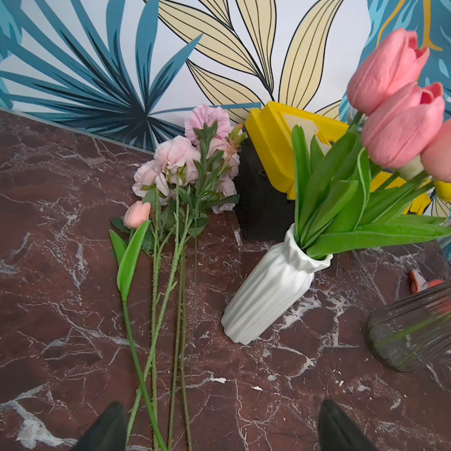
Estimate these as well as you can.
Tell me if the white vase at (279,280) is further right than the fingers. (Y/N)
Y.
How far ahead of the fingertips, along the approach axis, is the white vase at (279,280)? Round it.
19cm forward.
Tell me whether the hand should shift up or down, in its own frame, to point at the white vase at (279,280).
Down.
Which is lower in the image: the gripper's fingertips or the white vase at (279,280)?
The gripper's fingertips.
